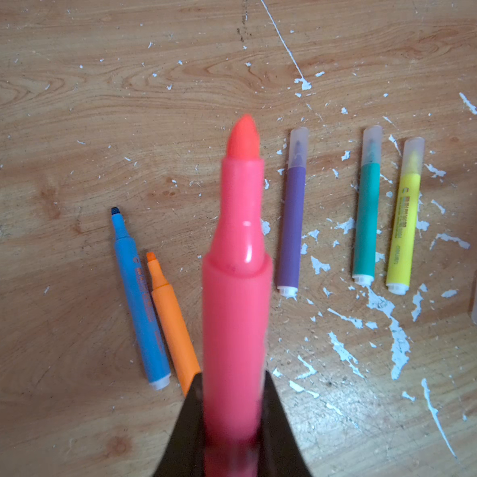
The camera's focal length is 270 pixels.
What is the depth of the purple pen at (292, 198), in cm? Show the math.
Physical span ≈ 13.3 cm
Opposite edges: (286, 296), (298, 128)
Span in pixels = √((298 − 286)² + (296 − 128)²) = 168 px
Distance = focal length × physical span ÷ span in pixels = 270 × 13.3 ÷ 168 = 21.4 cm
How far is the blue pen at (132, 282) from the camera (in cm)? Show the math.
Physical span ≈ 12.3 cm
Opposite edges: (112, 208), (162, 388)
Span in pixels = √((162 − 112)² + (388 − 208)²) = 187 px
Distance = focal length × physical span ÷ span in pixels = 270 × 12.3 ÷ 187 = 17.8 cm
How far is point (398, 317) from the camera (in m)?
0.22
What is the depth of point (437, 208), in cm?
24.4
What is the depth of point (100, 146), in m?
0.22
